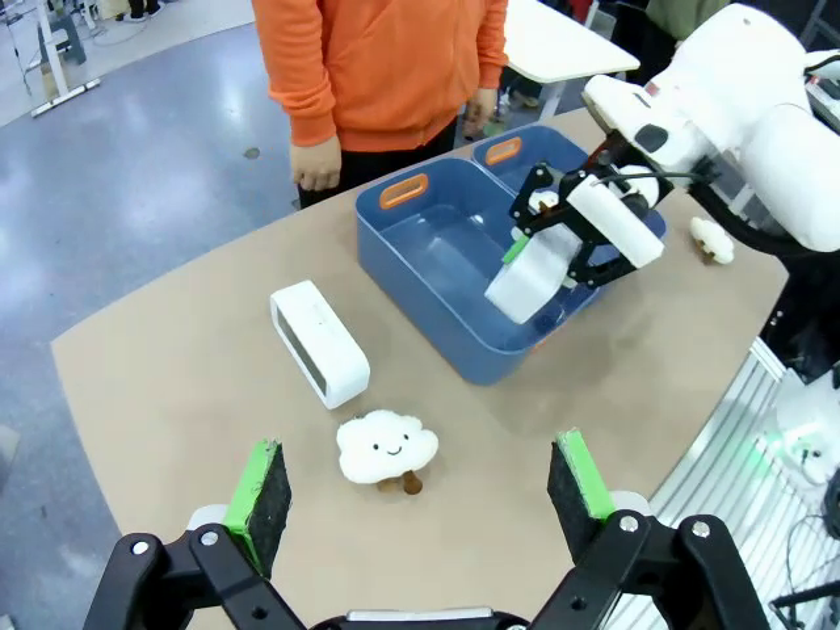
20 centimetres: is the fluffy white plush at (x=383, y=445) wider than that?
no
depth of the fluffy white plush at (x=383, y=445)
Roughly 45.0 centimetres.
